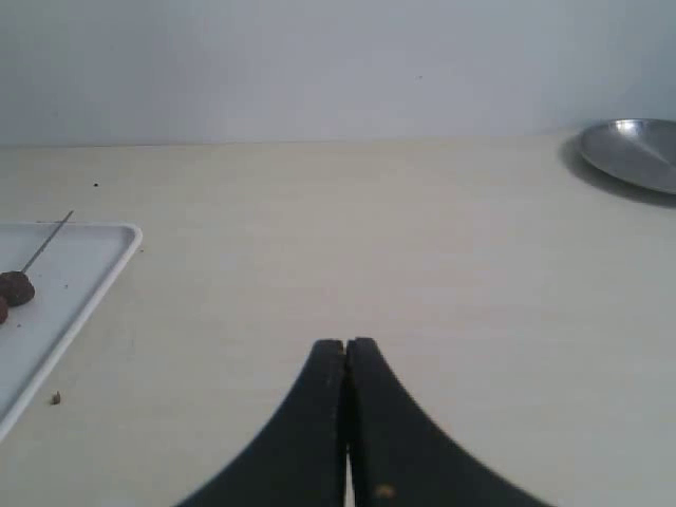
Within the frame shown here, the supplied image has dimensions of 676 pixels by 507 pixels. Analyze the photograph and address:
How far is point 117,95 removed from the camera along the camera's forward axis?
63.2cm

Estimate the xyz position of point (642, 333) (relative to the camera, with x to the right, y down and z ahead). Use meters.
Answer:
(0.218, 0.071, 0.375)

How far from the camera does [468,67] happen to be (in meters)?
0.608

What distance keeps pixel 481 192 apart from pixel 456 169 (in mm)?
57

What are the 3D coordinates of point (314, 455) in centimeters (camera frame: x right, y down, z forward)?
(-0.3, 3.1, 7.3)

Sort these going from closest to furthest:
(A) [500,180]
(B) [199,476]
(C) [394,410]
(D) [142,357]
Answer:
1. (C) [394,410]
2. (B) [199,476]
3. (D) [142,357]
4. (A) [500,180]

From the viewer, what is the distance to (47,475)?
29.4 cm

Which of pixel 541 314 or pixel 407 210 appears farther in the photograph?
pixel 407 210

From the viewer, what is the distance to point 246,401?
13.15 inches

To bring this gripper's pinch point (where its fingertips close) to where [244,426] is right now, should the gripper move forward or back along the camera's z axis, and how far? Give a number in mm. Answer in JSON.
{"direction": "forward", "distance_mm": 199}

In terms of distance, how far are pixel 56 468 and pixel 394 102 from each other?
503mm

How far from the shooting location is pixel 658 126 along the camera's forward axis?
61.8 cm

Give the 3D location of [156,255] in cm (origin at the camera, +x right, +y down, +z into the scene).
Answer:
(-16.2, 1.9, 47.0)

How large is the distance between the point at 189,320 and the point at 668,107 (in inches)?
23.97

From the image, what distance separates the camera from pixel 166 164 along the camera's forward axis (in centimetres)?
62.3

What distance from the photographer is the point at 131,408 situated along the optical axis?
13.05 inches

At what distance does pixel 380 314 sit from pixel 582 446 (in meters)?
0.156

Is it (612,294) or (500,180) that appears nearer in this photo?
(612,294)

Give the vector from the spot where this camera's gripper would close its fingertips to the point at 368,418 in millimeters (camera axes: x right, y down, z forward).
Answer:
(3, -4, -37)

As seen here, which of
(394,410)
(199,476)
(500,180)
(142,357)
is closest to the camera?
(394,410)

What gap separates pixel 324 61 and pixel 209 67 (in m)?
0.134

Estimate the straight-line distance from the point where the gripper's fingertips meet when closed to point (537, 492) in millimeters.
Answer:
218

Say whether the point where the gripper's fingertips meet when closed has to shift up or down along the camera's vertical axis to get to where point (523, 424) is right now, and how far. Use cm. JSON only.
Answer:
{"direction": "down", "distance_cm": 8.1}

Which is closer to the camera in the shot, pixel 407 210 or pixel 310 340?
pixel 310 340

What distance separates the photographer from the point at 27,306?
413mm

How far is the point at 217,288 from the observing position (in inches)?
16.83

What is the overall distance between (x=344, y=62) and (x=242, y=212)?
0.220 metres
